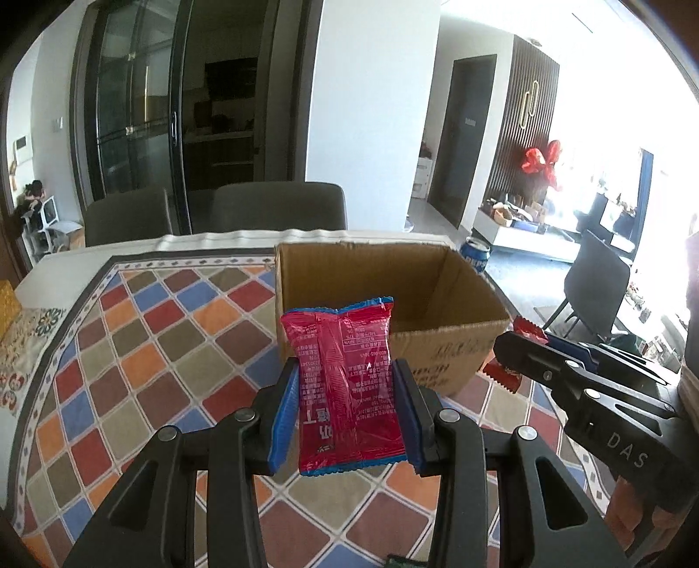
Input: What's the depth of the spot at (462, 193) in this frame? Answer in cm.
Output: 273.9 cm
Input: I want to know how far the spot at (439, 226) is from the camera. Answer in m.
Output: 2.783 m
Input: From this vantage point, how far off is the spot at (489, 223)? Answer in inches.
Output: 84.1 in
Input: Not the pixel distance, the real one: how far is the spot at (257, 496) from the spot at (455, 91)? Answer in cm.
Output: 380.8 cm
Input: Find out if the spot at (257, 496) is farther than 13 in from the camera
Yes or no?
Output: No
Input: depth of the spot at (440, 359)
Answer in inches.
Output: 9.9 in
